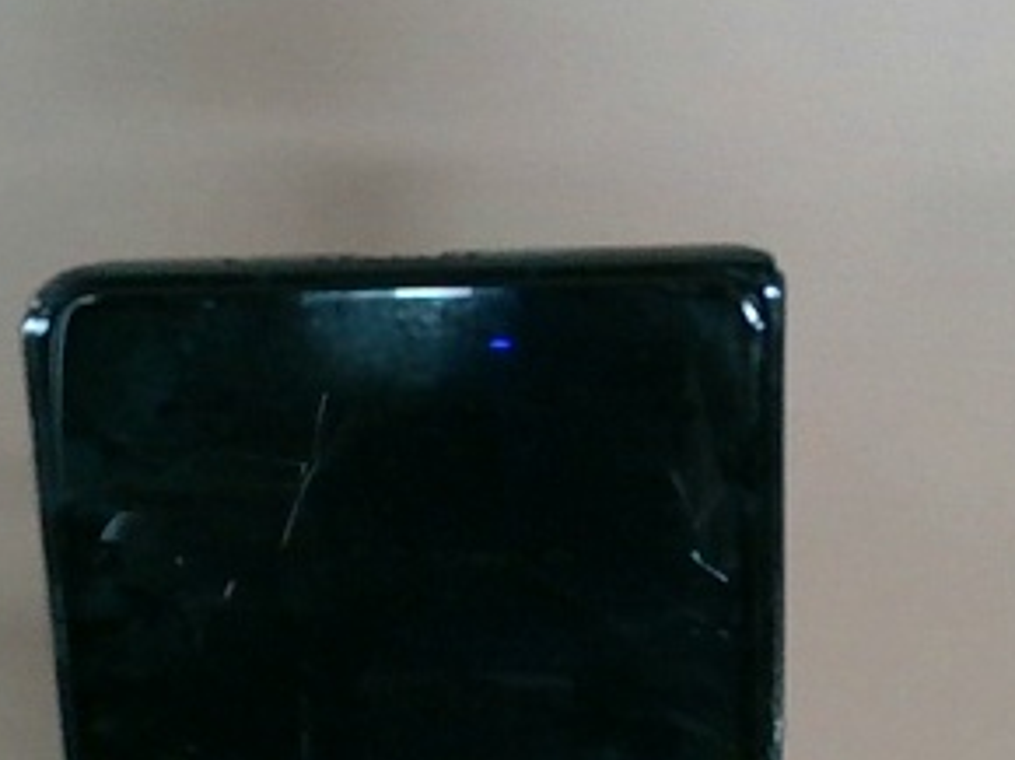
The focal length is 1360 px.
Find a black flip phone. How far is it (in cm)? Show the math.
Pixel: (414, 537)
Edges: (68, 746), (779, 726)
Size in pixels = sqrt((779 - 68)^2 + (746 - 726)^2) = 711 px
True size: about 7.0 cm
Distance from the camera = focal length * true size / size in pixels = 1360 * 7.0 / 711 = 13.4 cm
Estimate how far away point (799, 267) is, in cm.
29.3
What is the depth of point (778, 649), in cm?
13.2
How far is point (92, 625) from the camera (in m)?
0.132
